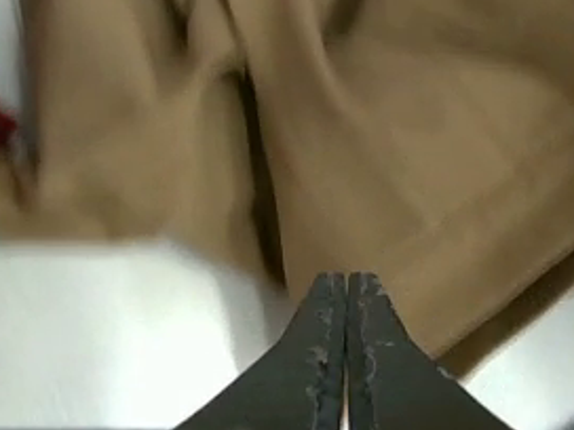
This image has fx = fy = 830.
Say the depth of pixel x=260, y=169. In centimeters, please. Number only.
40.0
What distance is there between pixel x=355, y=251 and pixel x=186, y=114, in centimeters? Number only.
9.6
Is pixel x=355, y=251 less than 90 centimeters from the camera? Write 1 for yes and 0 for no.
1
